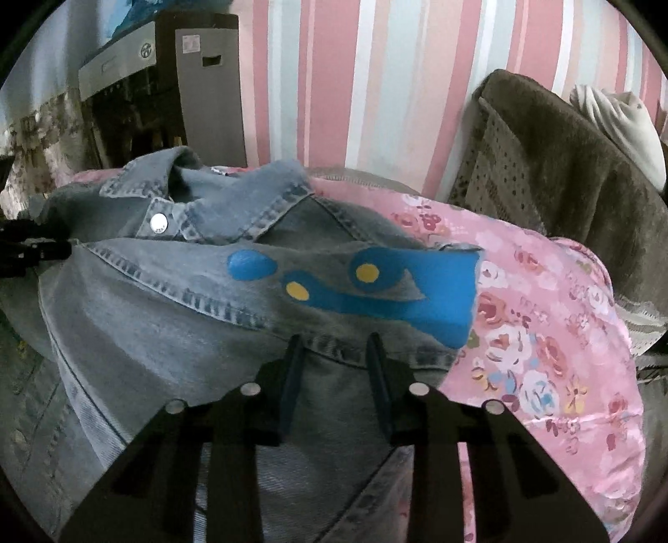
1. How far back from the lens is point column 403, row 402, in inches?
3 inches
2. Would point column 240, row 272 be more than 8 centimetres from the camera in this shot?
yes
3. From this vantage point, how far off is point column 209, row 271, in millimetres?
127 millimetres
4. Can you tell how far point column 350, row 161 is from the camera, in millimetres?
706 millimetres
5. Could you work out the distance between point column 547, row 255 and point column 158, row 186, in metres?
0.37 metres
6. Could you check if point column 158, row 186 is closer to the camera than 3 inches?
no
